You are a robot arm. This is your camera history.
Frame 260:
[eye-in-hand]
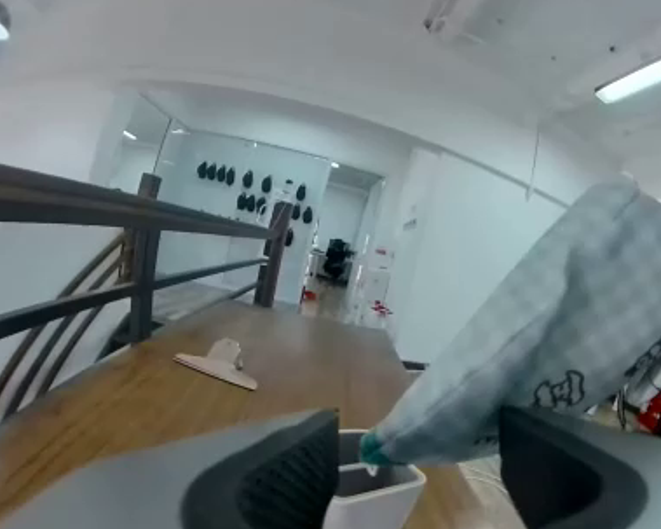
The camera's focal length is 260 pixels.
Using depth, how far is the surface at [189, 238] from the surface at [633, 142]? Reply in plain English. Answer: Straight-line distance, the surface at [189, 238] to the surface at [633, 142]: 6.38 meters.
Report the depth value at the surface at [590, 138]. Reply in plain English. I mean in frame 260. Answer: From where the picture was taken, the surface at [590, 138] is about 2.01 meters away.
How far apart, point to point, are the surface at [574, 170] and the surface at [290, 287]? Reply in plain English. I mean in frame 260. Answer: Measured point to point, the surface at [574, 170] and the surface at [290, 287] are 4.24 meters apart.
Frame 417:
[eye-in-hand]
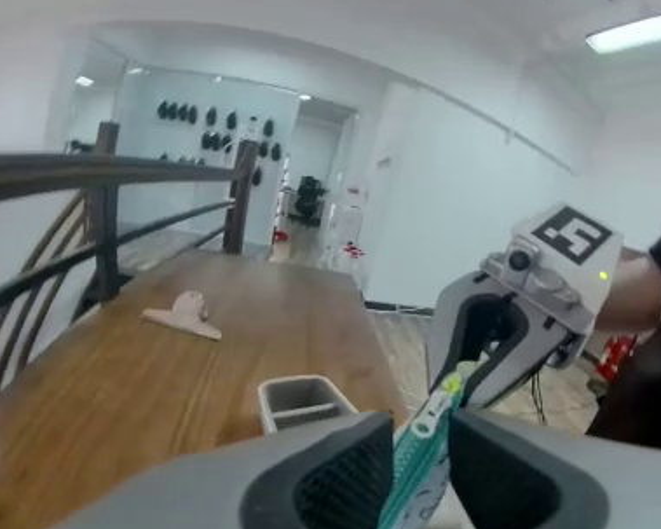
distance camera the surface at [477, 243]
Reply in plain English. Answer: The surface at [477, 243] has a depth from the camera of 2.38 meters.
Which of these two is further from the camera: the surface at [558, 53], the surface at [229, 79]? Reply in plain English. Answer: Between the surface at [229, 79] and the surface at [558, 53], the one that lies farther from the camera is the surface at [229, 79].
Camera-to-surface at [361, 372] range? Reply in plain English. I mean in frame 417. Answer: In camera coordinates, the surface at [361, 372] has a depth of 0.45 meters.
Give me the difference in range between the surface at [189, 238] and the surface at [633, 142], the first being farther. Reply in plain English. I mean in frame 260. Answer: The camera's distance to the surface at [189, 238] is greater than its distance to the surface at [633, 142] by 2.55 meters.
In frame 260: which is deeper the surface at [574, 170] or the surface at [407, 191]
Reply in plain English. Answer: Depth comparison of the surface at [574, 170] and the surface at [407, 191]: the farther is the surface at [407, 191].
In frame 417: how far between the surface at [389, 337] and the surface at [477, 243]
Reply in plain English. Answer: Going straight from the surface at [389, 337] to the surface at [477, 243] covers 1.35 meters.
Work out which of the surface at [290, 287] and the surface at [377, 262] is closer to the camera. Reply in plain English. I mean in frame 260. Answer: Of the surface at [377, 262] and the surface at [290, 287], the one nearer the lens is the surface at [377, 262].
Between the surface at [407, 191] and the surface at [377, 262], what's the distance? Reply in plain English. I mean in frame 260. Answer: The vector from the surface at [407, 191] to the surface at [377, 262] has a length of 1.09 meters.
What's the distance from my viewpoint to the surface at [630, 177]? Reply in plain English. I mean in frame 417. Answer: The image puts the surface at [630, 177] at a depth of 1.56 meters.
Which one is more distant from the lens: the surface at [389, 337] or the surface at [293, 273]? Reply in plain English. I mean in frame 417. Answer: Given the surface at [389, 337] and the surface at [293, 273], the farther one from the lens is the surface at [389, 337].
